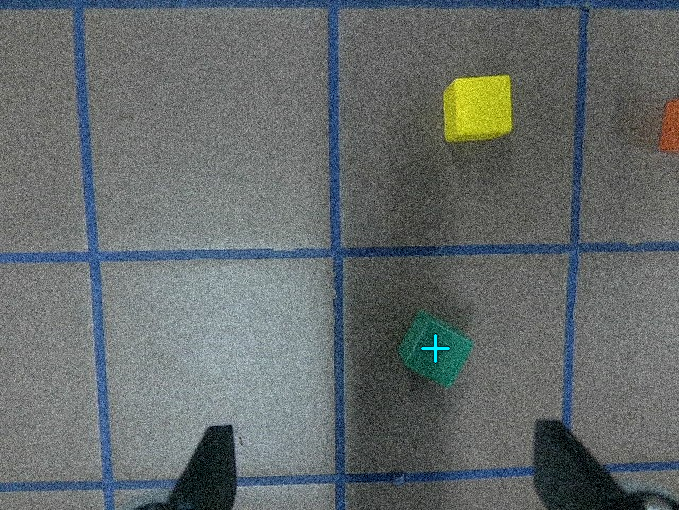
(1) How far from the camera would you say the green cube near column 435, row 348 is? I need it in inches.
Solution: 17.9 inches from the camera.
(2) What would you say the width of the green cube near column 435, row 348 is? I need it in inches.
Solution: It's about 2.5 inches across.
